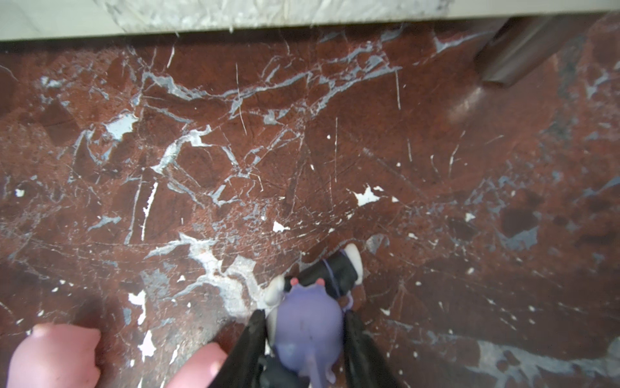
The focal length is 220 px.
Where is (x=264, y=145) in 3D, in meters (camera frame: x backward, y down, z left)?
(-0.128, -0.027, 0.022)

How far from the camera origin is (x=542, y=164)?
4.36 inches

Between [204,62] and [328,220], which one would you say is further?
[204,62]

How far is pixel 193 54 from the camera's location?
140 millimetres

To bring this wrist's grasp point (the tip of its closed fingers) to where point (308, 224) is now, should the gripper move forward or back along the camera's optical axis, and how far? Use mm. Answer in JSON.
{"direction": "forward", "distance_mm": 25}

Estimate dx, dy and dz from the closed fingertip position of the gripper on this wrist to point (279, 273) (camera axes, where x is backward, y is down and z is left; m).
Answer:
(-0.023, -0.011, 0.011)

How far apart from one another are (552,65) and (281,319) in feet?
0.592

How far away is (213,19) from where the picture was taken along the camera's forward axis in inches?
3.07

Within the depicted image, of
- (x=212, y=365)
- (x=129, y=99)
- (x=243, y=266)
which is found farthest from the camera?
(x=129, y=99)

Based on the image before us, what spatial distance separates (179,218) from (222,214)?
0.026 m

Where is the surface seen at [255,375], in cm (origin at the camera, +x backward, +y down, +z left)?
(-7.3, 5.7, 1.5)

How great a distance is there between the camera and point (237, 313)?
4.62 inches

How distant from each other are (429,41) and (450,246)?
10.8 cm

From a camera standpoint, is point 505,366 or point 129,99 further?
point 129,99

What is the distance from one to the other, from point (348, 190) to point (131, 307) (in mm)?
137

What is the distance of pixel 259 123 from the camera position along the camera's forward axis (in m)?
0.130

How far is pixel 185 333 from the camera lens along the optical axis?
11.9 cm

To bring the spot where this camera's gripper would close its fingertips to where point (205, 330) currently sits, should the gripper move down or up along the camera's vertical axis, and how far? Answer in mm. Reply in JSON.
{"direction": "down", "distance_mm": 18}

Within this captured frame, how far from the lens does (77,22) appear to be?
0.267 ft

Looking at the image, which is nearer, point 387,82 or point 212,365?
point 212,365

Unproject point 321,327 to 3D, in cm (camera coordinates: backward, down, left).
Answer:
(-8.1, 4.5, -0.7)

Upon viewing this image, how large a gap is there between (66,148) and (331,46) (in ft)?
0.589

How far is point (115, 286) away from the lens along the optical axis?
0.415ft

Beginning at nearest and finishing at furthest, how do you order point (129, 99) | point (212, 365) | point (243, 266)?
point (212, 365) → point (243, 266) → point (129, 99)

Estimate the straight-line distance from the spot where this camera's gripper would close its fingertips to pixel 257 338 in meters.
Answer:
0.023

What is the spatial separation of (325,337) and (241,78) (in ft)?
0.445

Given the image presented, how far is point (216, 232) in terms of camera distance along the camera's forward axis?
12.4cm
